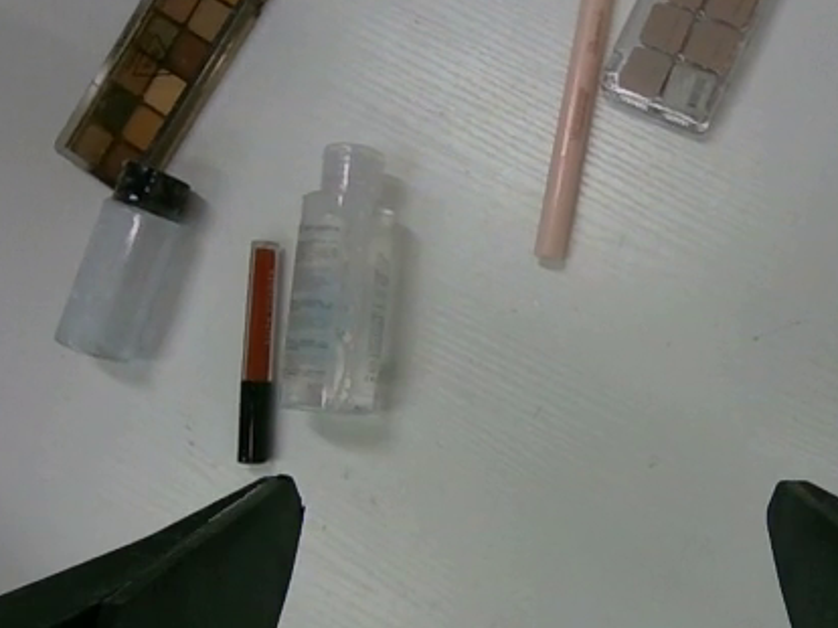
Would cropping away the left half of the photo leave the tan palette at (201, 7) in it?

no

To tow the tan palette at (201, 7) toward the nearer side edge of the picture, do you pull it right?

no

Sorting by position in the frame with the lowest in the image listed first, which of the smaller bottle at (120, 280) or the tan palette at (201, 7) comes first?

the smaller bottle

